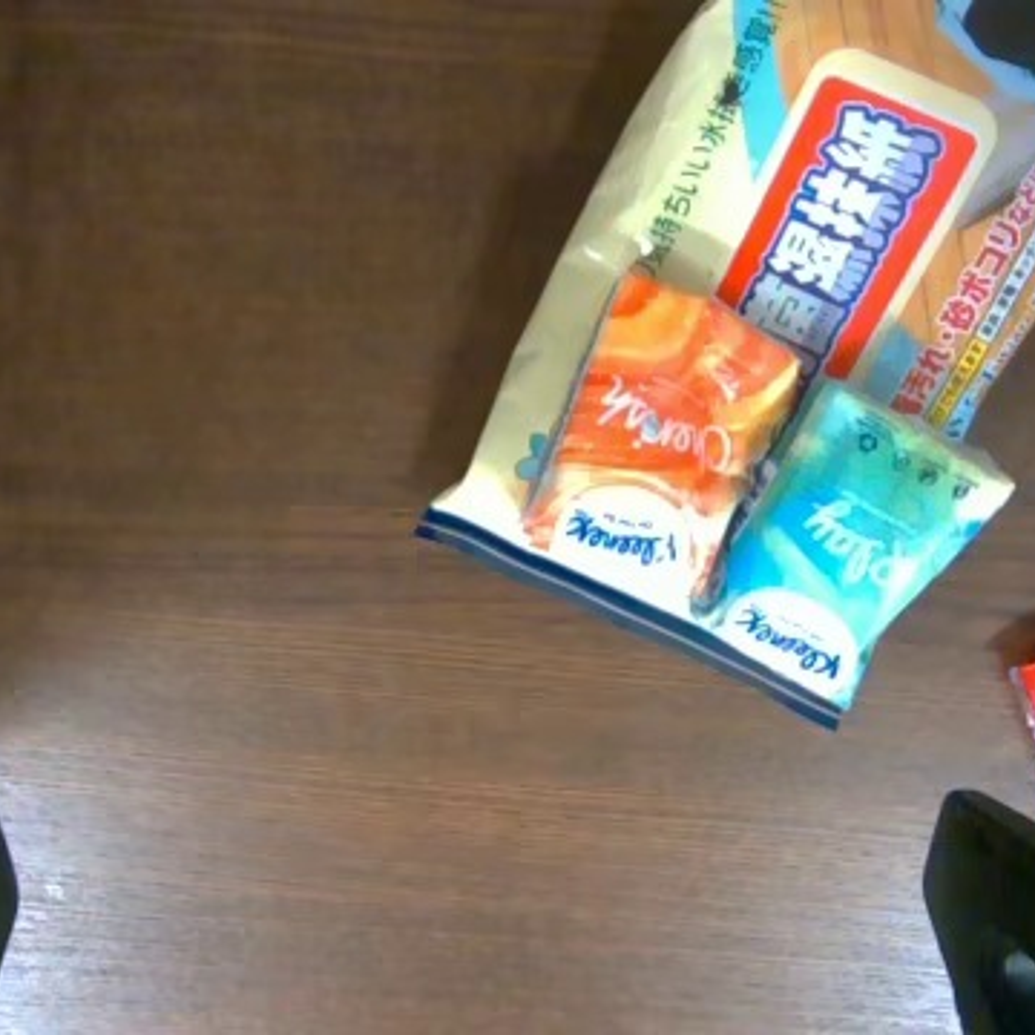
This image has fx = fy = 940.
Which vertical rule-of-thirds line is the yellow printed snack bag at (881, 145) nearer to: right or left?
Right
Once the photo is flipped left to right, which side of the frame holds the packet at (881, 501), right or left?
Left
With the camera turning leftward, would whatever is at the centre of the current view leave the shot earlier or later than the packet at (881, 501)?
Later
